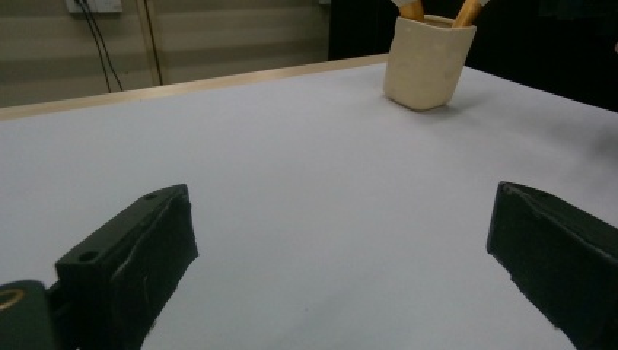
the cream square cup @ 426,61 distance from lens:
39 cm
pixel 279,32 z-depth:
165 cm
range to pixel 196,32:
141 cm
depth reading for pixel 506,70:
89 cm
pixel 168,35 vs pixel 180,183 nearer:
Pixel 180,183
